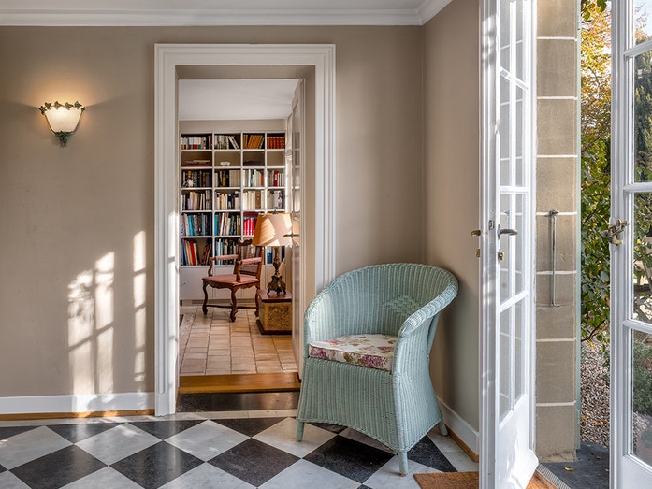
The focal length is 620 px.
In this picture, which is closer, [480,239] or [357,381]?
[480,239]

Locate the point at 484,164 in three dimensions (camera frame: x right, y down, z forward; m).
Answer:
(0.61, -0.31, 2.37)

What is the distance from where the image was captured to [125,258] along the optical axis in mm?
3808

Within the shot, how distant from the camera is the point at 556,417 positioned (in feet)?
9.61

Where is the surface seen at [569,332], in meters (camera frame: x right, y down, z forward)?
(1.13, 0.41, 2.86)

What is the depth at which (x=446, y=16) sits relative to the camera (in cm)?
336

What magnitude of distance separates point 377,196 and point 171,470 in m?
1.93

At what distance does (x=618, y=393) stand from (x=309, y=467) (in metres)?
1.60

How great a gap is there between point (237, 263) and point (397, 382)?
14.6 feet

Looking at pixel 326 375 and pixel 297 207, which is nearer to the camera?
pixel 326 375

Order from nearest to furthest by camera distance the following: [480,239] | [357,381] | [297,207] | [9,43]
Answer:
1. [480,239]
2. [357,381]
3. [9,43]
4. [297,207]

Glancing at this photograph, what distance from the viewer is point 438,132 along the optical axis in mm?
3540

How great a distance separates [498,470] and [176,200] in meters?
2.43

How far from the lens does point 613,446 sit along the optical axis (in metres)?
1.91

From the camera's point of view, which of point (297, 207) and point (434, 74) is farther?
point (297, 207)

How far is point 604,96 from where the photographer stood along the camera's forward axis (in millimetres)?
3450

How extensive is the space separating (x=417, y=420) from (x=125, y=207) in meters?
2.11

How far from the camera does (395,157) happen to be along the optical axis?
3849 mm

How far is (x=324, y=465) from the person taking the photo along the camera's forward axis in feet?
9.91

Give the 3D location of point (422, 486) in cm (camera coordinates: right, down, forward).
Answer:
(43, 108, 276)

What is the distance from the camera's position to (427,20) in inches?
145

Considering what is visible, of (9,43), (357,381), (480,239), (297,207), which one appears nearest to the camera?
(480,239)

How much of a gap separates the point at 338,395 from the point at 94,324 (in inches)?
63.4
